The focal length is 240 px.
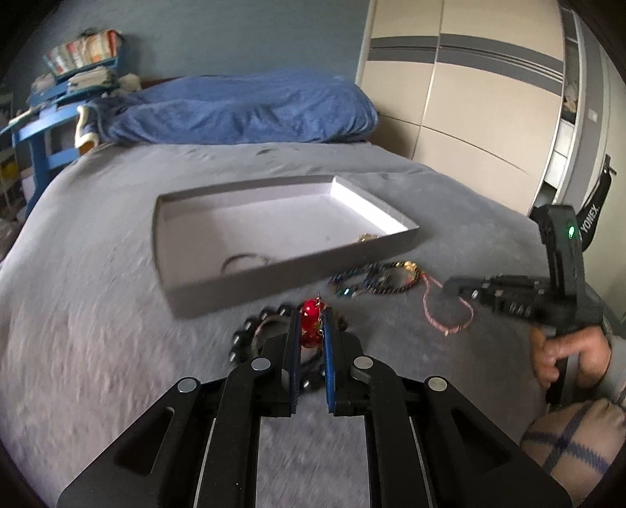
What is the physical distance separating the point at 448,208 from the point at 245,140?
80.0cm

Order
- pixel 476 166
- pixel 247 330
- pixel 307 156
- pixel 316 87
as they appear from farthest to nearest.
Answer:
pixel 476 166 → pixel 316 87 → pixel 307 156 → pixel 247 330

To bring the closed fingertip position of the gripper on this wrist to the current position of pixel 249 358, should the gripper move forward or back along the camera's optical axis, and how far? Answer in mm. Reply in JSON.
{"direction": "forward", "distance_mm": 19}

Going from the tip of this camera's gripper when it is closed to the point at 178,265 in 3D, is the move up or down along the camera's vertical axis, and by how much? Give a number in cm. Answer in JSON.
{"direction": "up", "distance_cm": 2.7}

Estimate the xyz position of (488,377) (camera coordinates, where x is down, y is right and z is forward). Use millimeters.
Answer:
(104, 153, 149)

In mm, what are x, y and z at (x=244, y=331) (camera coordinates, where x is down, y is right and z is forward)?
(53, -49, 162)

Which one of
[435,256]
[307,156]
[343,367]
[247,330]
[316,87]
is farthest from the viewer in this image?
[316,87]

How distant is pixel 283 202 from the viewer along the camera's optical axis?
1.189 feet

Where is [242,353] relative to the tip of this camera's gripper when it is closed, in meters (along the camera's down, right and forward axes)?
(0.030, -0.048, 0.018)

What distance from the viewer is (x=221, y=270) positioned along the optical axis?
0.720ft

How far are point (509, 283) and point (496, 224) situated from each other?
15.06 inches

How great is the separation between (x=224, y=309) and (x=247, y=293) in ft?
0.079

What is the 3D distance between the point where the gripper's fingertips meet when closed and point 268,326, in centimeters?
5.9

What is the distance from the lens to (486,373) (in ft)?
0.501

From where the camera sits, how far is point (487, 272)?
29.3cm

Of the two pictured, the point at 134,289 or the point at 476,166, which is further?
the point at 476,166

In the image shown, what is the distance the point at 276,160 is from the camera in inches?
23.17

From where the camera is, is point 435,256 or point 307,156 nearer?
point 435,256

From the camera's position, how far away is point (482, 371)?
15.5 cm

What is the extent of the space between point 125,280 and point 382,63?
2186mm

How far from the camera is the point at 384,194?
488 mm

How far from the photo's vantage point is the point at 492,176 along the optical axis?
3.337ft

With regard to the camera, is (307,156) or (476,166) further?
(476,166)

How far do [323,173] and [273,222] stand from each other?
29.8 cm

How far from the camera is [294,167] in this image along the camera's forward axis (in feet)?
1.842

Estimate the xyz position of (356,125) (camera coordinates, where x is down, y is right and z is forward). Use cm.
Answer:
(-60.6, 19.6, 97.1)

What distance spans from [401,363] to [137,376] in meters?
0.193
